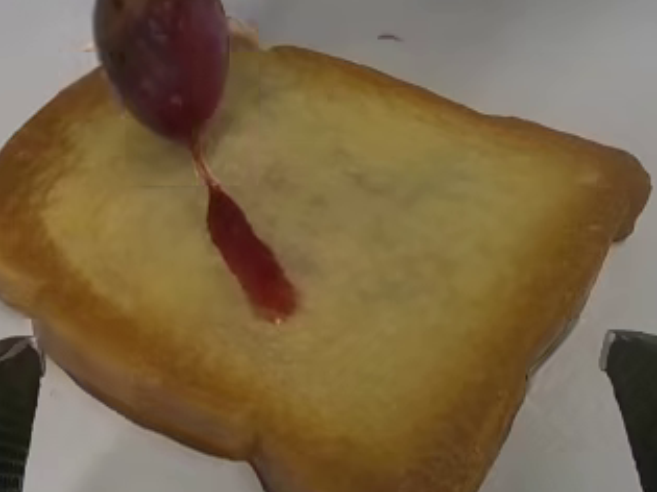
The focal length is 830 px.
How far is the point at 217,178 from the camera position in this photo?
0.647 ft

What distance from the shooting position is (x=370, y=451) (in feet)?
0.50

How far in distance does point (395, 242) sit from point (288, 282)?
26 millimetres

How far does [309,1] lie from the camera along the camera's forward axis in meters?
0.28

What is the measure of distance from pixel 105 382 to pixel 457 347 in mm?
74

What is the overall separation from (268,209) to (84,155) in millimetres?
50

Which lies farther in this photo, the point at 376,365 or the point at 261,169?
the point at 261,169

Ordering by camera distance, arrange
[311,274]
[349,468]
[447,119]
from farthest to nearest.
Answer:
1. [447,119]
2. [311,274]
3. [349,468]

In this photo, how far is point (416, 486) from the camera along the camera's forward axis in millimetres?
148

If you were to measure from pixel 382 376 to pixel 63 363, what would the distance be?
7.3 cm

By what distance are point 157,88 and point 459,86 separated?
102 mm

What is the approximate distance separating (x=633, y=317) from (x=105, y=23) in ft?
0.45

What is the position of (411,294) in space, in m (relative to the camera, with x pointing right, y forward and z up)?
(0.017, 0.176, -0.011)

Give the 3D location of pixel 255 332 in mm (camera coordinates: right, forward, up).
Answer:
(-15, 169, -18)

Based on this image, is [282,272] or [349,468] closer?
[349,468]

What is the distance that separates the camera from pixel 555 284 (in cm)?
17.9

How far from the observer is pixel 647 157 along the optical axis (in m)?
0.23

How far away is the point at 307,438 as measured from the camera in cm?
15.5

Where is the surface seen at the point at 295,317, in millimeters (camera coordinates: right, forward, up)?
(-7, 172, -15)

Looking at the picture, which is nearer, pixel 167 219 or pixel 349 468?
pixel 349 468

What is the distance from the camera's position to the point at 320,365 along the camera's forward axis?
0.16 metres

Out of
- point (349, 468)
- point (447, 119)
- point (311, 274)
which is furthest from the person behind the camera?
point (447, 119)

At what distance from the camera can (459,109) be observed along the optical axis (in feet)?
0.70
